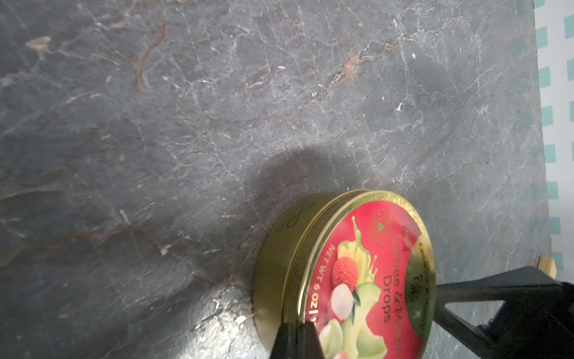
Operator: What's the distance to pixel column 309, row 152 from the camera position?
Robot: 15.1 cm
Operator: What's the distance to pixel column 5, row 224 from the camera position?
Robot: 8.5 cm
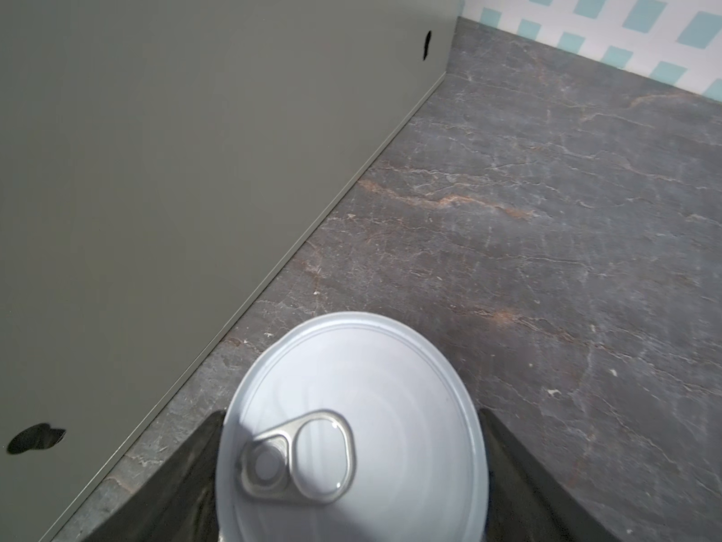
Operator: What's the distance to pixel column 609, row 147 from the camera position?
Robot: 32.1 cm
Operator: What's the distance to pixel column 463, row 346 from the camera position?
Robot: 23.1 cm
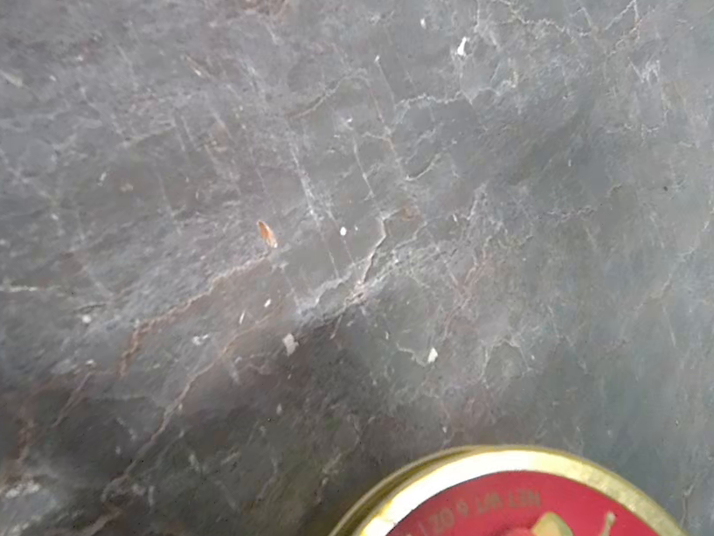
Operator: What's the distance to pixel column 545, row 458 from the camera position?
Robot: 12.7 cm
Operator: What's the distance to pixel column 49, row 278 from the camera position?
Robot: 10.3 cm
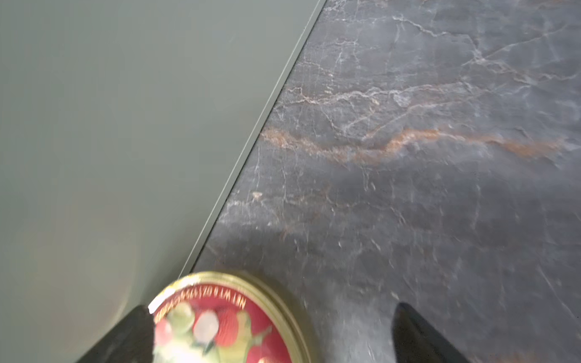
Operator: What's the distance to pixel column 360, row 31 from the camera position?
Robot: 19.5 cm
Operator: What's the distance to pixel column 137, row 202 from the camera position?
Robot: 13.4 cm
